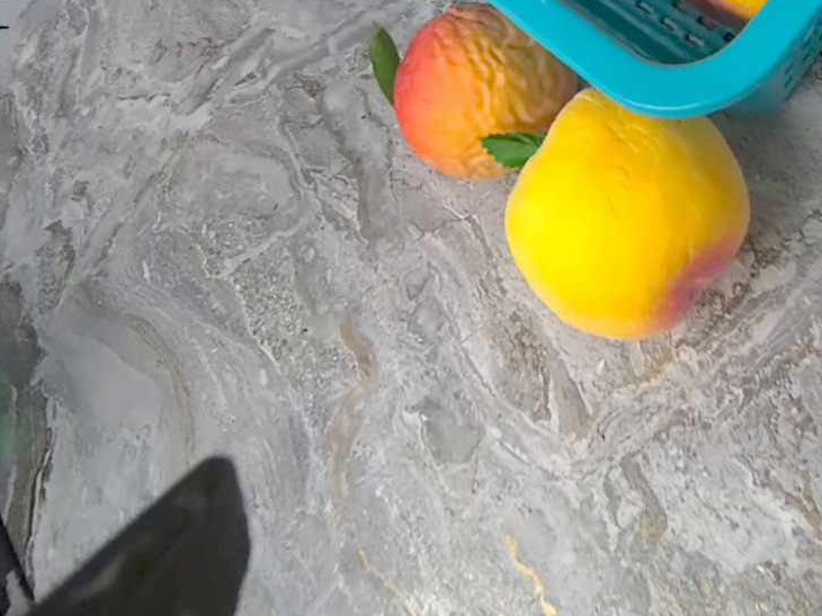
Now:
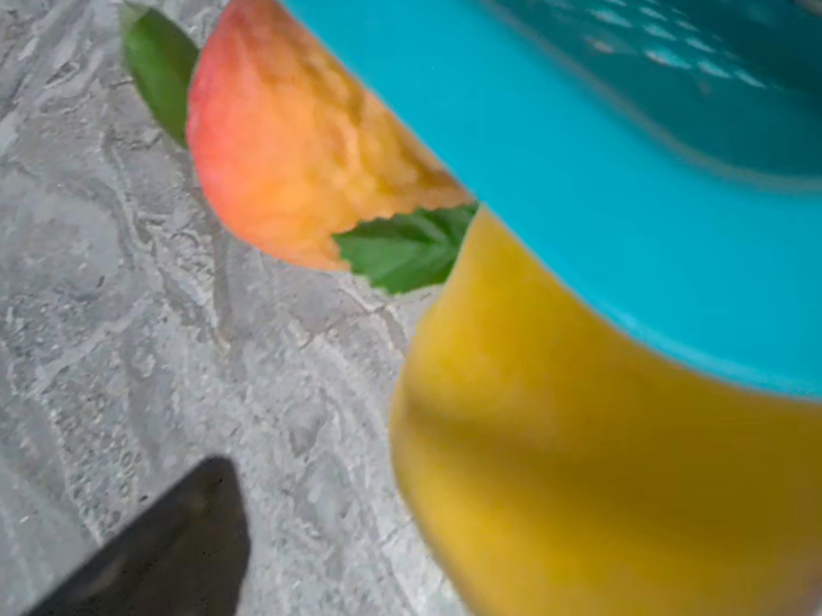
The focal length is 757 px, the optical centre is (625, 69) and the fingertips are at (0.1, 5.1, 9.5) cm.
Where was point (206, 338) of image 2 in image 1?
[352, 237]
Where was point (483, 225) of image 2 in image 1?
[571, 108]
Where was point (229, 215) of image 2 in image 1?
[419, 133]
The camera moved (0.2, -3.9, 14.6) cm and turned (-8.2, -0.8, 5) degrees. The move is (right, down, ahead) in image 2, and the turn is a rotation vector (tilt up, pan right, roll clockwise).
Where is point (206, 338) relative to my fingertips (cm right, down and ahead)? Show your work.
Same point in image 1: (352, 237)
Lens distortion: small
Without the rotation = (352, 237) rotated by (8.2, 0.8, -5) degrees = (381, 148)
Shift in y = 148 - 338 = -190 px
Pixels from centre = 148 - 69 = 79 px
Depth = (focal length × move down - pixels from centre × move ahead) / shift = (757 × (-3.9) - 79 × 14.6) / (-190) = (-2952.3 - 1153.4) / (-190) = -4105.7 / (-190) = 21.6 cm
Right of the camera ≈ -11.9 cm
Down from the camera ≈ 7.2 cm
From the fingertips = (right, down, depth) - fingertips = (-11.9, 7.2, 21.6) - (0.1, 5.1, 9.5) = (-12.0, 2.1, 12.1) cm
Between the fingers? no
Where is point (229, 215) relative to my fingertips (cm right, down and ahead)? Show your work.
Same point in image 1: (419, 133)
Lens distortion: small
Without the rotation = (419, 133) rotated by (8.2, 0.8, -5) degrees = (433, 42)
Shift in x = 433 - 229 = 204 px
Pixels from centre = 433 - 625 = -192 px
Depth = (focal length × move right - pixels from centre × move ahead) / shift = (757 × 0.2 - (-192) × 14.6) / 204 = (151.4 - (-2803.2)) / 204 = 2954.6 / 204 = 14.5 cm
Right of the camera ≈ -7.6 cm
Down from the camera ≈ 2.6 cm
From the fingertips = (right, down, depth) - fingertips = (-7.6, 2.6, 14.5) - (0.1, 5.1, 9.5) = (-7.7, -2.5, 5.0) cm
Between the fingers? no
